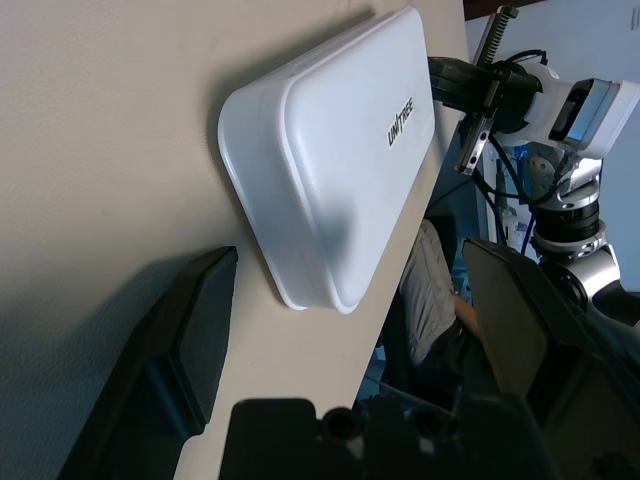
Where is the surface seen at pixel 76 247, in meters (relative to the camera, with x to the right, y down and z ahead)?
(-0.057, 0.001, 0.092)

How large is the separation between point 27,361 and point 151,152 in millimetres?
58

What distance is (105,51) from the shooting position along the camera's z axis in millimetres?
95

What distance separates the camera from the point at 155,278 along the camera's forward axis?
11.1 cm

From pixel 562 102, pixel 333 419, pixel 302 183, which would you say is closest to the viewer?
pixel 333 419

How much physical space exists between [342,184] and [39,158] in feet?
0.306

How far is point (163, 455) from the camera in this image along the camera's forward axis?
8.0 centimetres

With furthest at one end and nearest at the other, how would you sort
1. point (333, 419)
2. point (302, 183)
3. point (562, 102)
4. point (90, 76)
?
point (562, 102), point (302, 183), point (90, 76), point (333, 419)

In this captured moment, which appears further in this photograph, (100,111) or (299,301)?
(299,301)

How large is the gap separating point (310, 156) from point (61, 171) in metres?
0.068

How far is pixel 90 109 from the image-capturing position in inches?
3.64

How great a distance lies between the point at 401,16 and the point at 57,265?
201mm

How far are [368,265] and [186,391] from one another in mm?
106

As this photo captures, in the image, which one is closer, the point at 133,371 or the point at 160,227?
the point at 133,371

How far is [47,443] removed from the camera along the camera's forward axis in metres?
0.088

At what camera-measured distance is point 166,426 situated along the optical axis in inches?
3.22

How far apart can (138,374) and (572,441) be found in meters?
0.083

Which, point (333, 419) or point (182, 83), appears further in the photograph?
point (182, 83)

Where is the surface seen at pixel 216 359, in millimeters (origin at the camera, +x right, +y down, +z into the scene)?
(-27, 30, 102)

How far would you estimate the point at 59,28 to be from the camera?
8.6cm

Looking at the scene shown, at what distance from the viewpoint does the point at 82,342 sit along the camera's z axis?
0.094 m

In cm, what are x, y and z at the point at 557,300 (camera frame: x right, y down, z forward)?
(5.2, 1.3, 8.7)

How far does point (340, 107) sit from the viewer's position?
5.62 inches
